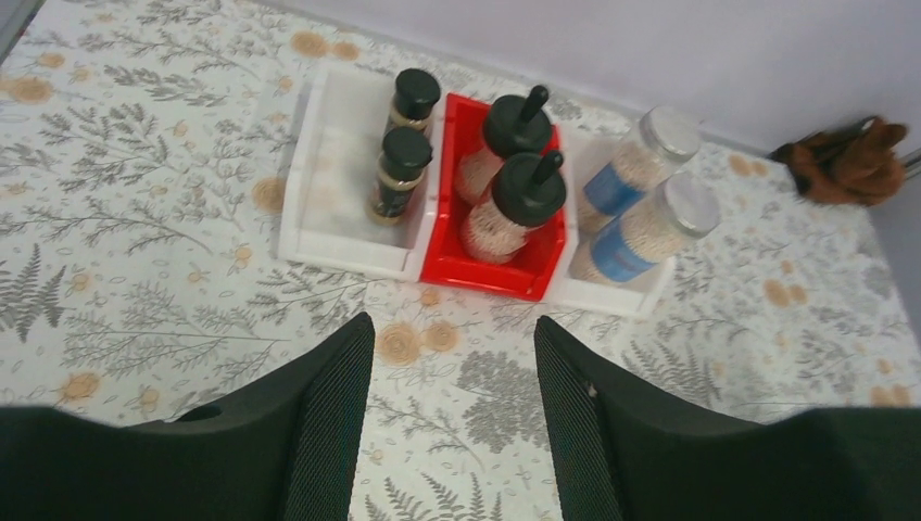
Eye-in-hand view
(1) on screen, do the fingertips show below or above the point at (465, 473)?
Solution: above
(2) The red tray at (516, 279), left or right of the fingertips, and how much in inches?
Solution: right: 2.0 inches
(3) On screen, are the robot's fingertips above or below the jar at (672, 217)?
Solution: below
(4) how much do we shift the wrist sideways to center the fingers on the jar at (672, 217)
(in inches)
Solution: right: 6.8 inches
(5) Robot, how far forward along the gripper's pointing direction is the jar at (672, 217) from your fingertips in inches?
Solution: around 7.5 inches
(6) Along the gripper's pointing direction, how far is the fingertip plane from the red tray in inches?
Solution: around 7.4 inches
